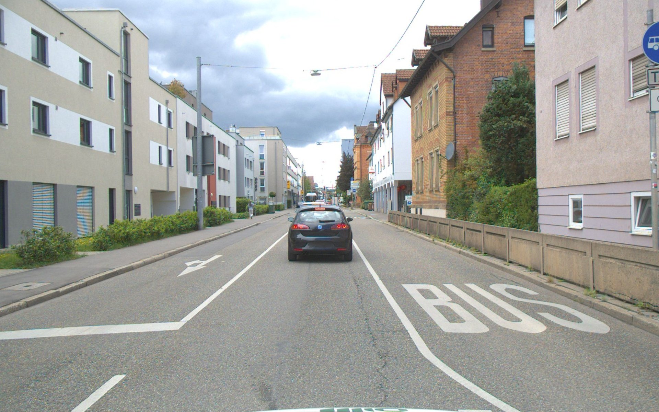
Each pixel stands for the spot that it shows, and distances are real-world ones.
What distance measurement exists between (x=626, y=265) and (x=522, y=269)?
3710 millimetres

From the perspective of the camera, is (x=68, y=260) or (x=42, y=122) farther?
(x=42, y=122)

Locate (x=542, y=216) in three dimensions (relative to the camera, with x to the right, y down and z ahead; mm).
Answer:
(5939, 386, 15856)

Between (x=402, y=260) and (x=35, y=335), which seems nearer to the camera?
(x=35, y=335)

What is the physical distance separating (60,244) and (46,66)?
40.0 ft

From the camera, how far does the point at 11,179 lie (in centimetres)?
2089

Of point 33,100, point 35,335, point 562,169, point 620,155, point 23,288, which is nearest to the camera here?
point 35,335

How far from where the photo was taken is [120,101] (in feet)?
106

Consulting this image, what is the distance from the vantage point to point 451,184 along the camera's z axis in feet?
88.7

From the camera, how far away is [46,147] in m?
23.6

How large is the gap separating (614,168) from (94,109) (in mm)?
25227

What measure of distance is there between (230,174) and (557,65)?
5792cm

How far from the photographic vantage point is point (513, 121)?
20712mm

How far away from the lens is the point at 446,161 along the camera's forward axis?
28127 mm

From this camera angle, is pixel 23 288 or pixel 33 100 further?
pixel 33 100

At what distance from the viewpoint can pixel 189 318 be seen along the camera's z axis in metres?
7.72

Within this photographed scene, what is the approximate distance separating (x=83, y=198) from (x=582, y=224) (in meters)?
23.2

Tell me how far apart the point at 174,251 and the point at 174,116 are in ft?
92.6

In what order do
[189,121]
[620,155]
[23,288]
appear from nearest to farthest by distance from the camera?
[23,288] < [620,155] < [189,121]

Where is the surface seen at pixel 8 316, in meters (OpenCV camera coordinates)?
(-4.99, 1.65, 8.45)

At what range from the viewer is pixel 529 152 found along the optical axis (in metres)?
20.8

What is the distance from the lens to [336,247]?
13.9m

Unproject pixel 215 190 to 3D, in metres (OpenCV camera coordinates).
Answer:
(-12.86, -1.29, 59.68)
